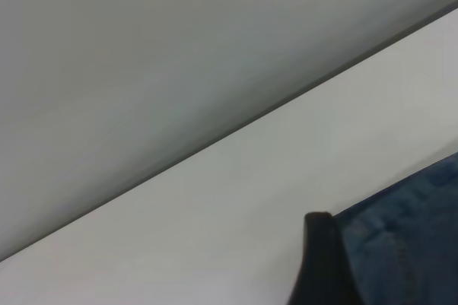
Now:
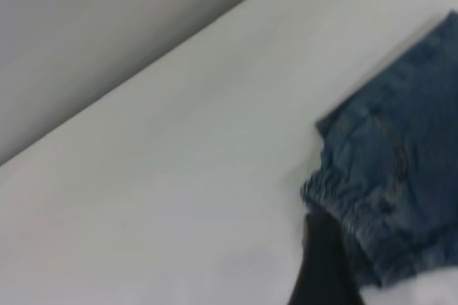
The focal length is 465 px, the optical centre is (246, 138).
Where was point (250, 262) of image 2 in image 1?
out of view
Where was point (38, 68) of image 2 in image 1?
[23, 175]
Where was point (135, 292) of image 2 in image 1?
out of view
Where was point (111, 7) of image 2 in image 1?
[112, 117]
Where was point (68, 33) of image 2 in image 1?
[61, 142]
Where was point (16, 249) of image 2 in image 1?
out of view
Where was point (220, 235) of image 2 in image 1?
out of view
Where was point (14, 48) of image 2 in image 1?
out of view
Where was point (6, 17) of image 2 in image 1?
out of view
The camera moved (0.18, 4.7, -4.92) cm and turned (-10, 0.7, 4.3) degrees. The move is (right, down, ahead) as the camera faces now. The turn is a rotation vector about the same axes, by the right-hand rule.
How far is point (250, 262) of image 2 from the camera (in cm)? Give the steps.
In image 1: out of view, so can't triangulate
Depth ≈ 48.6 cm
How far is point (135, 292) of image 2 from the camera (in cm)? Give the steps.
In image 1: out of view, so can't triangulate
Depth ≈ 49.8 cm
